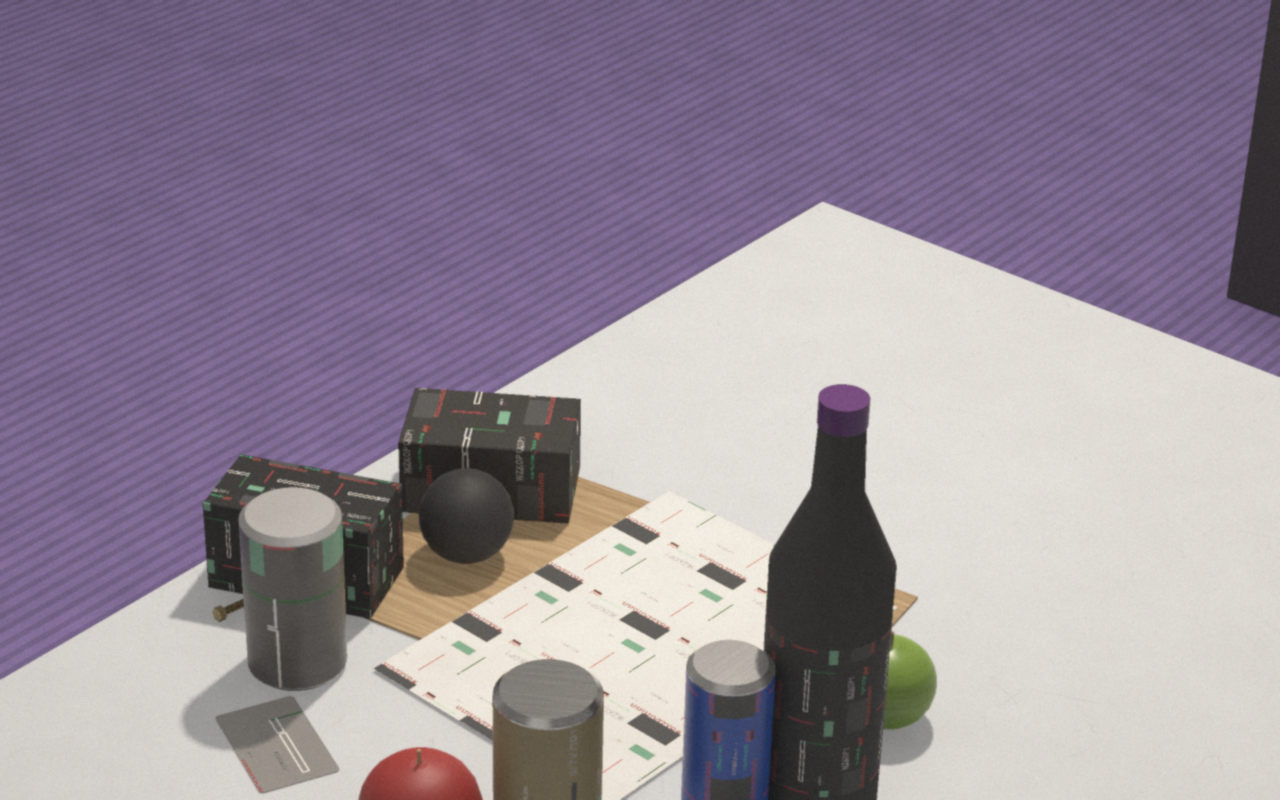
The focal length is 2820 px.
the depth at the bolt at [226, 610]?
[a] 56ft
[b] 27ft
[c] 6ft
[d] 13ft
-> c
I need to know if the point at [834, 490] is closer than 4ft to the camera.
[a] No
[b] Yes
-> a
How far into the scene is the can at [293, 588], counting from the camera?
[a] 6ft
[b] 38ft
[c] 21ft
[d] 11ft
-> a
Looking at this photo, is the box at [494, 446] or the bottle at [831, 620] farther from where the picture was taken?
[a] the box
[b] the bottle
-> a
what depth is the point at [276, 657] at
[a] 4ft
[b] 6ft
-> b
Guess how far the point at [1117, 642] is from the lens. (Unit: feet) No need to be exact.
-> 6ft.
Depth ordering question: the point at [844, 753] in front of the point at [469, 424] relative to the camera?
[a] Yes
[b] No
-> a
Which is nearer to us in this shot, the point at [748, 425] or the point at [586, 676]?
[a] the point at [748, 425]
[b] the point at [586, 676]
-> b
